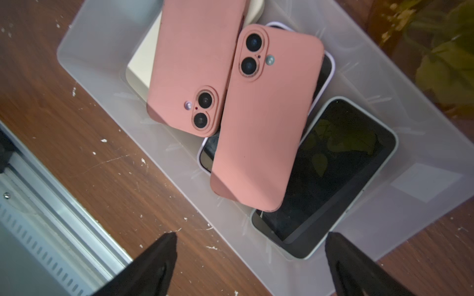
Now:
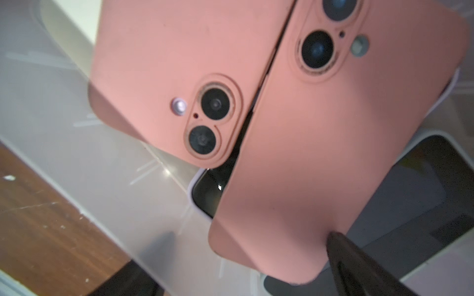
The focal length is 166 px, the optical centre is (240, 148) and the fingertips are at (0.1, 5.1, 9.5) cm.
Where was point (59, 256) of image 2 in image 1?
[126, 196]
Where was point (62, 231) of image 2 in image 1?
[129, 176]
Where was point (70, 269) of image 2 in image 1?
[131, 207]
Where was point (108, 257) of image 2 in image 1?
[156, 194]
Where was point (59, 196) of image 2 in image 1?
[130, 150]
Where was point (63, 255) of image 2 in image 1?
[128, 196]
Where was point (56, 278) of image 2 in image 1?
[122, 214]
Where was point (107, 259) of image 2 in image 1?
[155, 197]
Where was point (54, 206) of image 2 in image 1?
[127, 157]
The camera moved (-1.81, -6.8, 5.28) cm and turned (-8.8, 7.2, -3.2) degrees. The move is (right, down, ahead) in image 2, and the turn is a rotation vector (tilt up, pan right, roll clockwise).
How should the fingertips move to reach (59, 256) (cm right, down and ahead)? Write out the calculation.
In image 1: (126, 196)
Lens distortion: small
Without the rotation = (126, 196) rotated by (8.8, -7.2, 3.2) degrees = (94, 165)
Disparity in y = 165 - 256 = -91 px
Pixels from centre = 165 - 148 = 17 px
Depth = (focal length * move down - pixels from centre * move ahead) / disparity = (166 * (-6.8) - 17 * 5.28) / (-91) = (-1128.8 - 89.76) / (-91) = -1218.56 / (-91) = 13.4 cm
Right of the camera: about -14.7 cm
Down from the camera: about 8.1 cm
From the fingertips = (right, down, depth) - fingertips = (-14.7, 8.1, 13.4) - (0.1, 5.1, 9.5) = (-14.8, 3.0, 3.9) cm
Between the fingers? no
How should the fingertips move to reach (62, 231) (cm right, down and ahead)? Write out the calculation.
In image 1: (129, 176)
Lens distortion: small
Without the rotation = (129, 176) rotated by (8.8, -7.2, 3.2) degrees = (97, 144)
Disparity in y = 144 - 231 = -87 px
Pixels from centre = 144 - 148 = -4 px
Depth = (focal length * move down - pixels from centre * move ahead) / disparity = (166 * (-6.8) - (-4) * 5.28) / (-87) = (-1128.8 - (-21.12)) / (-87) = -1107.68 / (-87) = 12.7 cm
Right of the camera: about -13.7 cm
Down from the camera: about 6.0 cm
From the fingertips = (right, down, depth) - fingertips = (-13.7, 6.0, 12.7) - (0.1, 5.1, 9.5) = (-13.8, 0.9, 3.2) cm
Between the fingers? no
